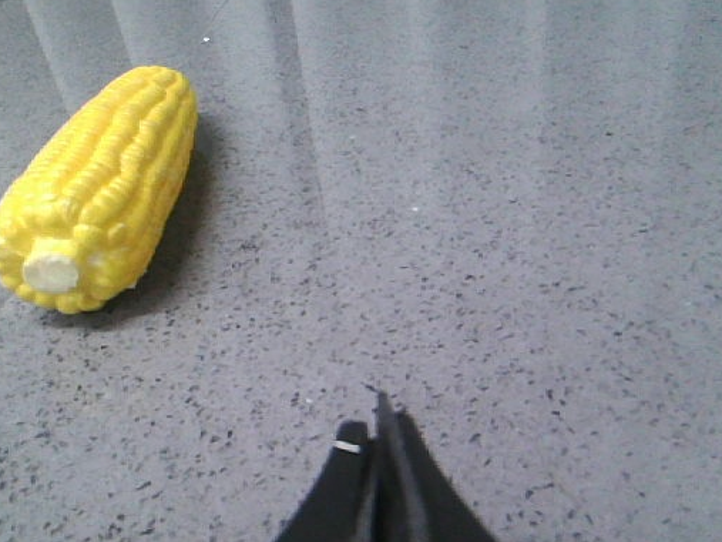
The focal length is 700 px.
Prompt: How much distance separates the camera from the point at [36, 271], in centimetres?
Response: 21.7 cm

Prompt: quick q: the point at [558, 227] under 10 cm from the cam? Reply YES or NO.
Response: NO

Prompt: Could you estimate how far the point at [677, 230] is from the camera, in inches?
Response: 9.7 in

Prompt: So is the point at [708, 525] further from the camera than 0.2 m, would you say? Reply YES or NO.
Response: NO

